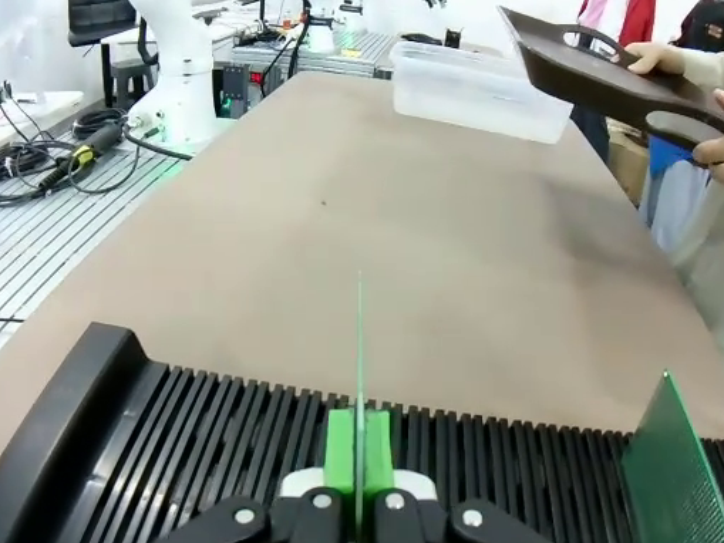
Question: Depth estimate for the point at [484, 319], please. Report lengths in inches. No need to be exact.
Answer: 16 in.

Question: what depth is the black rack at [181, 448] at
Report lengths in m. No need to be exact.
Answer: 0.24 m.

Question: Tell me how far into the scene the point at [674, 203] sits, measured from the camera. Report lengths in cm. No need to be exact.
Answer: 200 cm.

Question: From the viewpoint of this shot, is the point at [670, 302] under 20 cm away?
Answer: No.

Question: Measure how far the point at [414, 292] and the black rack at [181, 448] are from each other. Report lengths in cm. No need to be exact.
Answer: 24 cm.

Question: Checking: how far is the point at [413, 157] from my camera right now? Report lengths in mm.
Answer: 677 mm.

